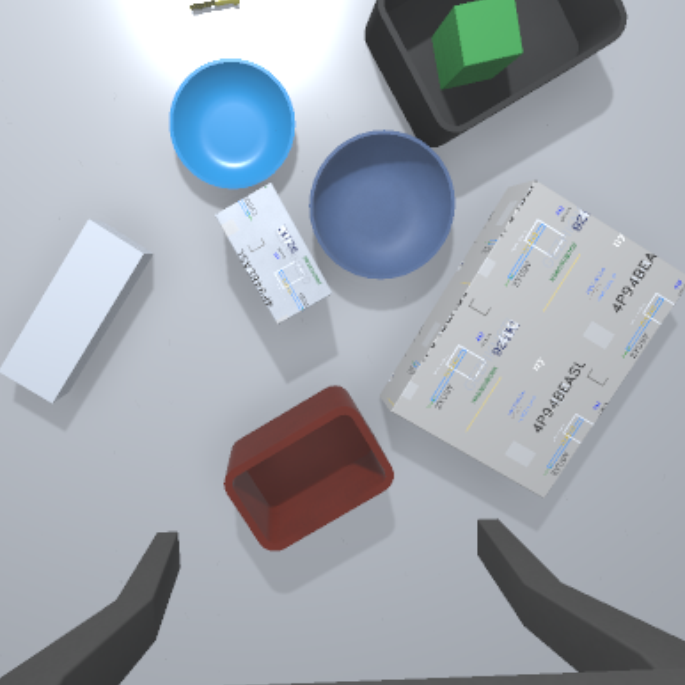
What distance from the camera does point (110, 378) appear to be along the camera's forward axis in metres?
0.427

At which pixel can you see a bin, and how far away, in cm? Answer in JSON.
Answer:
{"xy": [306, 469], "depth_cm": 46.4}

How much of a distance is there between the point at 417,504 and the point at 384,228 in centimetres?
26.1

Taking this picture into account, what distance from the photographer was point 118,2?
0.373 metres

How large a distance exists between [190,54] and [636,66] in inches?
14.93

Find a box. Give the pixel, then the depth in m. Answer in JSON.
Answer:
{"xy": [274, 252], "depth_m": 0.368}

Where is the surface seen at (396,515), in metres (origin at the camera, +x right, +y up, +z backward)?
(0.048, -0.163, -0.488)

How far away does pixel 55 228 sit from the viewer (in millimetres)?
397

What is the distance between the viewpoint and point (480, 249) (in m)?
0.429

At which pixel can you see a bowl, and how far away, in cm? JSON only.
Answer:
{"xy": [382, 204], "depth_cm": 43.0}

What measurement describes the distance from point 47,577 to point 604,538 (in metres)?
0.533

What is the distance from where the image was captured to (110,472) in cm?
44.2

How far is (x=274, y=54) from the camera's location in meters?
0.398

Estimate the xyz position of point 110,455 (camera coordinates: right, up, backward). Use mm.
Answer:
(-214, -104, -439)

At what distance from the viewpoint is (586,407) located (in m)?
0.441

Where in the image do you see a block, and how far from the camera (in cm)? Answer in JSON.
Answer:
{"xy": [75, 311], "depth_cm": 38.0}

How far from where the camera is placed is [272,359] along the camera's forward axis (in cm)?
44.4
